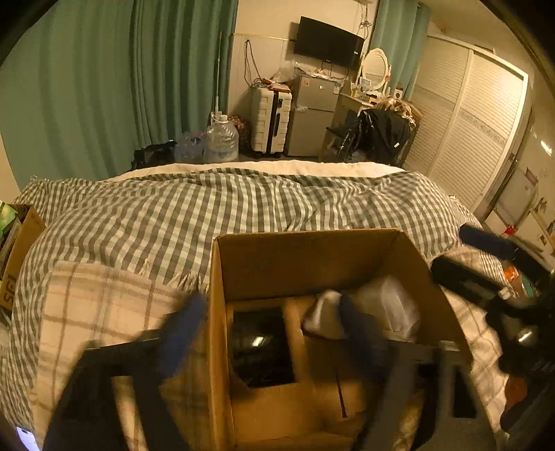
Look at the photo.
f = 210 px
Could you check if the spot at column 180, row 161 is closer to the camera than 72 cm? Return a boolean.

false

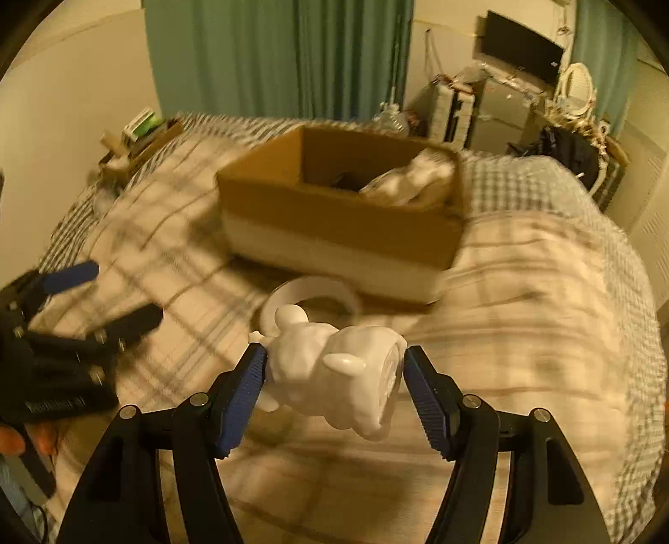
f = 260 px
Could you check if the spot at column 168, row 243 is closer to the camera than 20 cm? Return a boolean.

false

